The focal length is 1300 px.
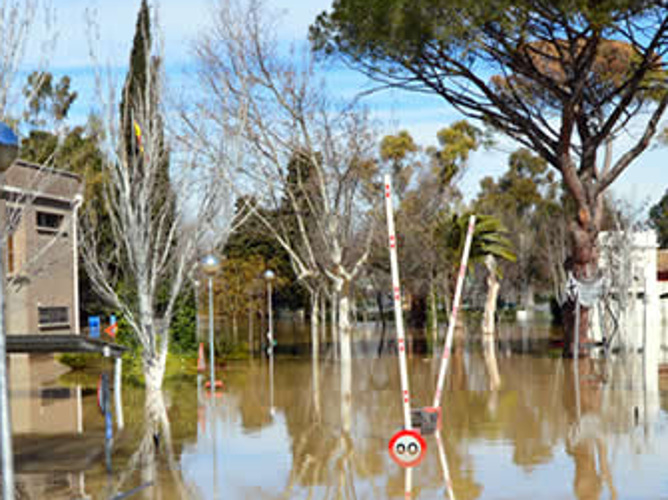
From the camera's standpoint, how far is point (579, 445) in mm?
20451

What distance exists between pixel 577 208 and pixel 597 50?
5393mm

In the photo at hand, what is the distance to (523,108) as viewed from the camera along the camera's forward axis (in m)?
41.1

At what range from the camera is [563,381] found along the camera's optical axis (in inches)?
1322

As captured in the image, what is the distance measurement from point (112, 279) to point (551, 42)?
16.0 meters

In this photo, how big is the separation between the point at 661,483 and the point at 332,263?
2759 cm

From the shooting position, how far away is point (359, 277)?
61865mm

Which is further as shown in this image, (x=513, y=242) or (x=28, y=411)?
(x=513, y=242)

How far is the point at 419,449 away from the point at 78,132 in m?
58.1

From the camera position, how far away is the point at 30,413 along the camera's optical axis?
28225 mm

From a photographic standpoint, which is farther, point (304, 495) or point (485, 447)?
point (485, 447)

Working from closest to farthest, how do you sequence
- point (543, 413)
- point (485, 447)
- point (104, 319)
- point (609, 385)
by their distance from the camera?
point (485, 447)
point (543, 413)
point (609, 385)
point (104, 319)

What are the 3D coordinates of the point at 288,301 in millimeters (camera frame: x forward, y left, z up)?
(73292, 2594, -2933)

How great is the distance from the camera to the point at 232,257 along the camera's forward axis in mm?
53493

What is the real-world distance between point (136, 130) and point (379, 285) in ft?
138

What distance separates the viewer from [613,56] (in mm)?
41522

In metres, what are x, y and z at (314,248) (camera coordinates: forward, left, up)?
(47.03, 0.73, 0.06)

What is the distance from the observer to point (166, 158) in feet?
116

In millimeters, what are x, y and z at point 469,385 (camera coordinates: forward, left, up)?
(32633, -3406, -3411)

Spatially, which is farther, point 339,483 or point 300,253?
point 300,253

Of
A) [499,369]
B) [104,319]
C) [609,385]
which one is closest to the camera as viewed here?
[609,385]

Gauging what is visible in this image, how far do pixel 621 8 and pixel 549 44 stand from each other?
11.8 ft

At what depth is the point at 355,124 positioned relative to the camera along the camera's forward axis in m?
44.7
